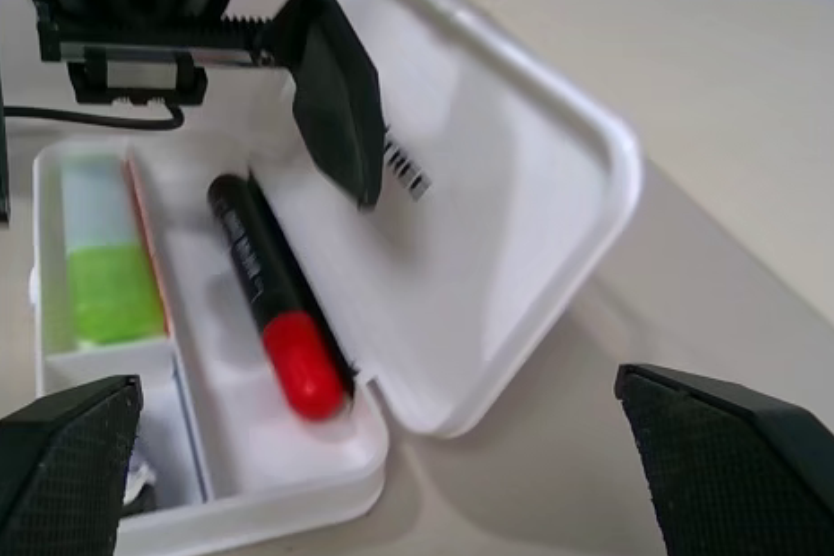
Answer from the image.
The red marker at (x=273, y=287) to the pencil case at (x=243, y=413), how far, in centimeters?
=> 4.4
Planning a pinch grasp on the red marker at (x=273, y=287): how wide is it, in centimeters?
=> 2.0
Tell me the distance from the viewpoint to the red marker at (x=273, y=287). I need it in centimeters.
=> 23.6
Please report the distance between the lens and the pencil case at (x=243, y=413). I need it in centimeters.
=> 21.7
